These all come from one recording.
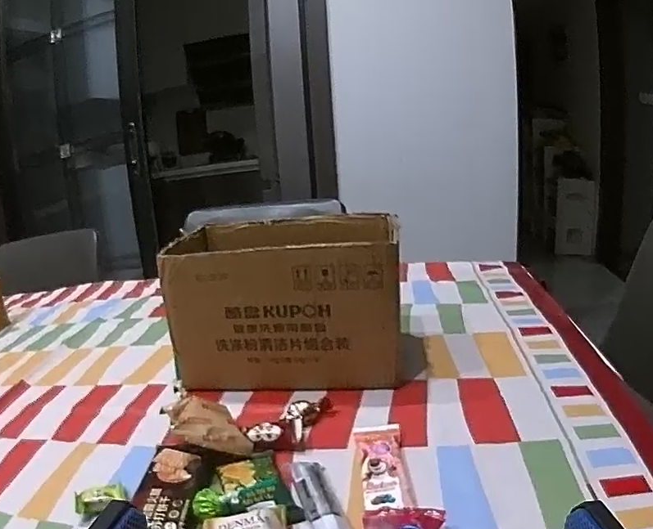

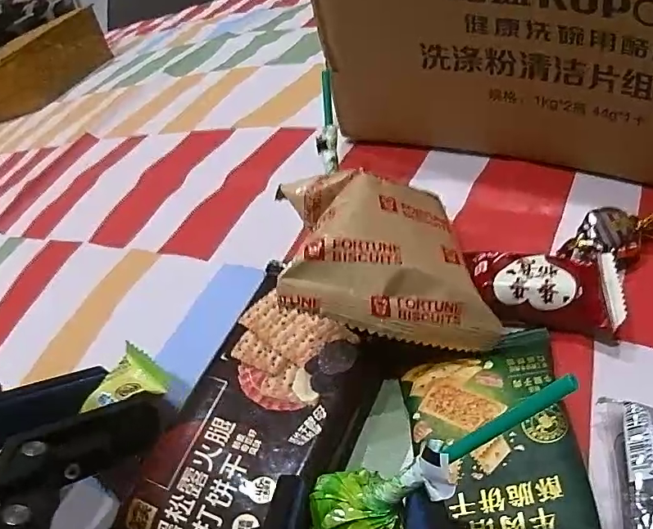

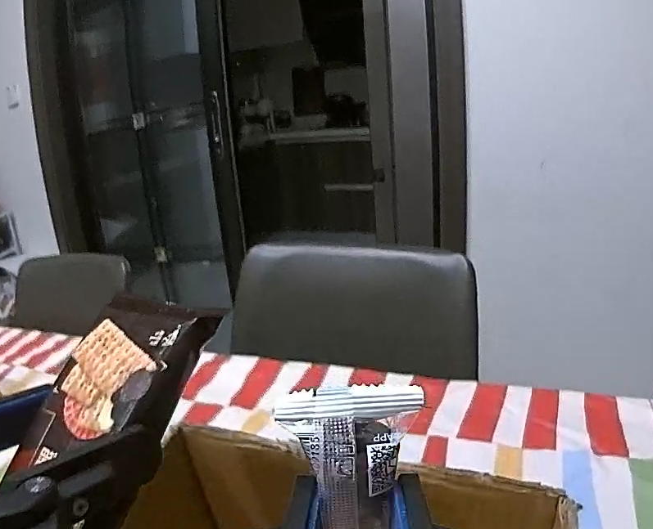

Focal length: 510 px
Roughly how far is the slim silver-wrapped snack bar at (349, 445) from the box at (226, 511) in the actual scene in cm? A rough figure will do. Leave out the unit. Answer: 25
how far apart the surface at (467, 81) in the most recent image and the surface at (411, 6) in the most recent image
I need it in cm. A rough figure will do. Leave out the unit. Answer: 33
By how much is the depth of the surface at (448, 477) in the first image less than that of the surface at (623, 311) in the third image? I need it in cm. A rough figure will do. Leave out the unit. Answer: 83
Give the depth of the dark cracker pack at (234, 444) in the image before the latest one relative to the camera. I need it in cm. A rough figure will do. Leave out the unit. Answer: 14
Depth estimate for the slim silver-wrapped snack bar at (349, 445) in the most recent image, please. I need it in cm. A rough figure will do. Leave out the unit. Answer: 10
